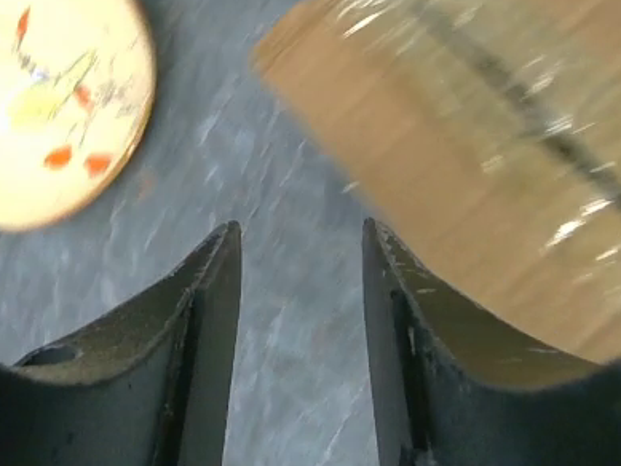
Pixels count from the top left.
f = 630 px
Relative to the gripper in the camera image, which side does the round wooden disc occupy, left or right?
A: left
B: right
A
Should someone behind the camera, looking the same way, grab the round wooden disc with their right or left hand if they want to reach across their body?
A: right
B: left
A
